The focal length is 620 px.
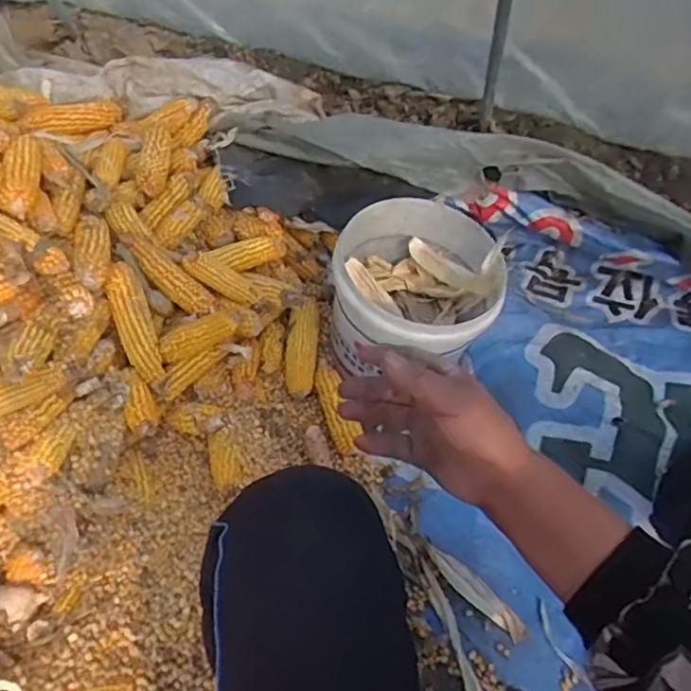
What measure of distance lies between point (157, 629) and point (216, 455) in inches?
10.19

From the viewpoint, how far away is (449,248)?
3.482 feet

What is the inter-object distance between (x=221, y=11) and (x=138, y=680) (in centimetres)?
154.6

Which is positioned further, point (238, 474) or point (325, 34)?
point (325, 34)

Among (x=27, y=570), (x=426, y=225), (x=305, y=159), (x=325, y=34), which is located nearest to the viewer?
(x=27, y=570)

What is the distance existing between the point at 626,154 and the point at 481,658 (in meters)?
0.935

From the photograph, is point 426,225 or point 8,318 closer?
point 8,318

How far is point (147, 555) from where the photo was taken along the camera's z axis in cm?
85.9

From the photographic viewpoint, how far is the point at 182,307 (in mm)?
1010

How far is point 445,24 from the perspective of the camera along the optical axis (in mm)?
1254

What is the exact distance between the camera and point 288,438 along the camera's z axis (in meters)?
1.038

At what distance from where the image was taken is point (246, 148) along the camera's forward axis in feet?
4.144

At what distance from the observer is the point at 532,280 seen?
1.250 metres

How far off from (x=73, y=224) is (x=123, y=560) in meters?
0.508

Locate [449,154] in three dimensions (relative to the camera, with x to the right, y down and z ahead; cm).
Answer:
(18.0, -33.2, 107.7)

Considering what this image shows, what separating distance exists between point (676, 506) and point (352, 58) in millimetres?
1203

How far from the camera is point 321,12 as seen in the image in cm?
151.0

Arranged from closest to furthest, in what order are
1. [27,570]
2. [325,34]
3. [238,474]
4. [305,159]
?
[27,570] → [238,474] → [305,159] → [325,34]

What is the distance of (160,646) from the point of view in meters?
0.780

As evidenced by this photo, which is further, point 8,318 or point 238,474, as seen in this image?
point 238,474

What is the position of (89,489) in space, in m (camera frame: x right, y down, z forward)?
(-0.366, 0.207, 0.886)

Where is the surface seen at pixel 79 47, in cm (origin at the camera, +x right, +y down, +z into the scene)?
(-64.3, -71.8, 149.3)

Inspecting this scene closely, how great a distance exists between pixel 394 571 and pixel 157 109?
3.452 ft
